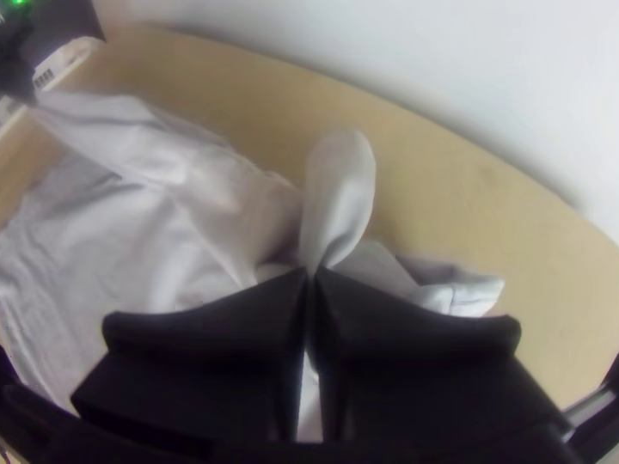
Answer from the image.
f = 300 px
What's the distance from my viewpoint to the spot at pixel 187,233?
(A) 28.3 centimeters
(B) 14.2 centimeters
(A) 28.3 centimeters
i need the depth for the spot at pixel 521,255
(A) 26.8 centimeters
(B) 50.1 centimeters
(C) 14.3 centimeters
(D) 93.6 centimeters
(A) 26.8 centimeters
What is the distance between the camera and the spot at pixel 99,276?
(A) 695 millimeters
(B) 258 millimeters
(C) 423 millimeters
(B) 258 millimeters
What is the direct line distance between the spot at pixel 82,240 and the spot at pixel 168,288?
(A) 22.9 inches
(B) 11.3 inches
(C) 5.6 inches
(C) 5.6 inches
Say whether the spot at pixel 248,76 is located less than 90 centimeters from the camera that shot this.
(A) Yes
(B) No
(A) Yes
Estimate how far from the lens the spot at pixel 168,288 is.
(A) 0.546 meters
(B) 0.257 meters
(B) 0.257 meters
